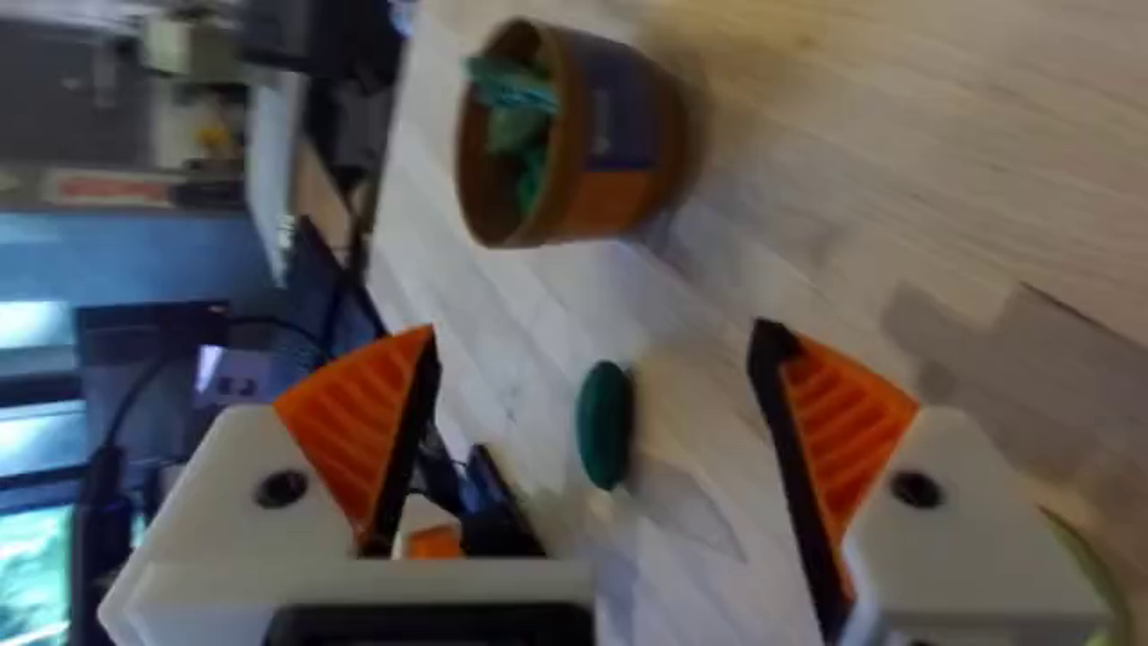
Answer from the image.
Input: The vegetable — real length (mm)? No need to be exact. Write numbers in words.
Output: eighty-seven millimetres
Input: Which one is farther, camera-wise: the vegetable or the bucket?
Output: the vegetable
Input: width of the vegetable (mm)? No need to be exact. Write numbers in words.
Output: thirty-eight millimetres
